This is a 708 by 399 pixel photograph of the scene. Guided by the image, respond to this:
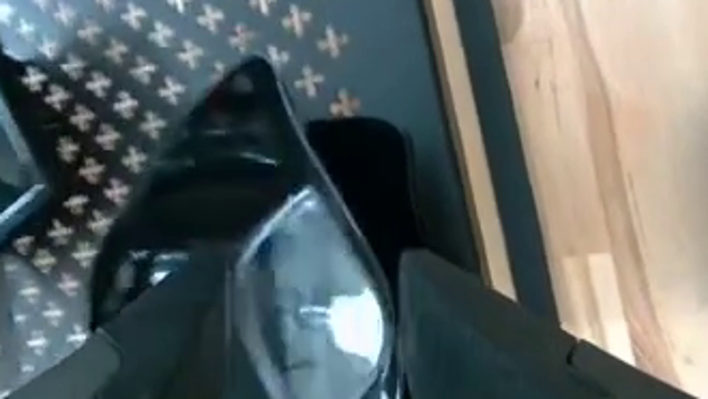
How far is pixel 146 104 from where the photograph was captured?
18.6 cm

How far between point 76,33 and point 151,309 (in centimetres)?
14.1

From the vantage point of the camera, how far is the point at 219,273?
9.3 cm

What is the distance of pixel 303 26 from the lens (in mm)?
169

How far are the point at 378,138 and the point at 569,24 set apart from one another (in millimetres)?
172

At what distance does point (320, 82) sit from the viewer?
16.8 centimetres

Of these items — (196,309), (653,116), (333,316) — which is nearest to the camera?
(196,309)

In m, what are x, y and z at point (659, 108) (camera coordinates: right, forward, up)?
(0.119, 0.288, 0.036)

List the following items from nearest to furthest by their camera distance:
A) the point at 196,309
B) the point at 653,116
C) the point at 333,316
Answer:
the point at 196,309
the point at 333,316
the point at 653,116

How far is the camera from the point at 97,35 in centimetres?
19.0

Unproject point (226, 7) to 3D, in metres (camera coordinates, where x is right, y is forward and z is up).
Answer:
(-0.033, 0.176, 0.050)

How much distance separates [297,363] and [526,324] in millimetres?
79

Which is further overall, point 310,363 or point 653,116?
point 653,116

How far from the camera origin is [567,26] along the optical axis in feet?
0.97

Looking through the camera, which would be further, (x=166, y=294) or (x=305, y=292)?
(x=305, y=292)

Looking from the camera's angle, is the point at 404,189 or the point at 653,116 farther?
the point at 653,116

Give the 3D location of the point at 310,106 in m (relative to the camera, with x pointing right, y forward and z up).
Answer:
(-0.011, 0.168, 0.023)

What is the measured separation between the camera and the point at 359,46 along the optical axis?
0.17 m

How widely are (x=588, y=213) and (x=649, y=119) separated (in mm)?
44

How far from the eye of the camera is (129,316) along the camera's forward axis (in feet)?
0.25

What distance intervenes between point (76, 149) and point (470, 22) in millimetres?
185

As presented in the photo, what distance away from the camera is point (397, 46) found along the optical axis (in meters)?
0.16

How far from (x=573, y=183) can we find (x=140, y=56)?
190 mm
